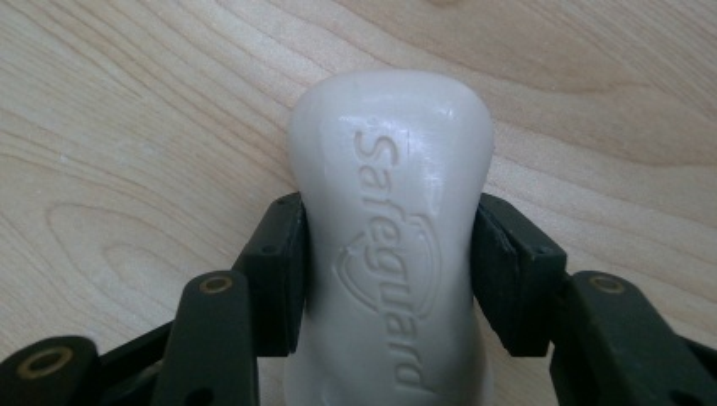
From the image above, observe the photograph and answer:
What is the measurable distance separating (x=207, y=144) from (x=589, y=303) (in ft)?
0.34

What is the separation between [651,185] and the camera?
10.9 cm

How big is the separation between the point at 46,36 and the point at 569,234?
0.17 meters

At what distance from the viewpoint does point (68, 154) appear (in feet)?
0.37

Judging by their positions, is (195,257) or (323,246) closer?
(323,246)

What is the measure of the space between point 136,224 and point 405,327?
0.09 meters

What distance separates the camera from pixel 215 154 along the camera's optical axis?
0.365 ft

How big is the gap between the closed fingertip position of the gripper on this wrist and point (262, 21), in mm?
73

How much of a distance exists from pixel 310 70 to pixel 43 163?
8.7cm

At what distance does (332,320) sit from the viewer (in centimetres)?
6.9

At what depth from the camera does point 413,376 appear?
6.8cm

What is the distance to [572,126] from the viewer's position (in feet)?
0.36

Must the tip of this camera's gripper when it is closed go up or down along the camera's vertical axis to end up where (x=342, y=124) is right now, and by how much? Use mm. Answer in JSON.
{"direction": "up", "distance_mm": 21}

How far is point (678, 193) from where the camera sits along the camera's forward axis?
10.9 cm

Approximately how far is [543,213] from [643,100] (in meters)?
0.05

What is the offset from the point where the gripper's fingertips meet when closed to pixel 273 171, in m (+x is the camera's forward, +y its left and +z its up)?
(-0.001, 0.034, 0.016)

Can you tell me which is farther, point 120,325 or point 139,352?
point 120,325

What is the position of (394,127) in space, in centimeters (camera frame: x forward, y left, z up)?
(6.8, -0.7, 1.4)

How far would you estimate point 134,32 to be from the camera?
11.3cm

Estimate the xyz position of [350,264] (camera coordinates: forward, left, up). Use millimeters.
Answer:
(68, 1, -12)

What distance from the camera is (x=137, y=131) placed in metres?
0.11

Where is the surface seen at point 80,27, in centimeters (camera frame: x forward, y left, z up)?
(11.4, 8.6, 5.4)

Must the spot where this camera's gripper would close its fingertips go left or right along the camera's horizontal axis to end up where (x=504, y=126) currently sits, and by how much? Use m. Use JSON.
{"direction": "right", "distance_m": 0.035}

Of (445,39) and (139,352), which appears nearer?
(139,352)

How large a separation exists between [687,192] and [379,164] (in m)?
0.10
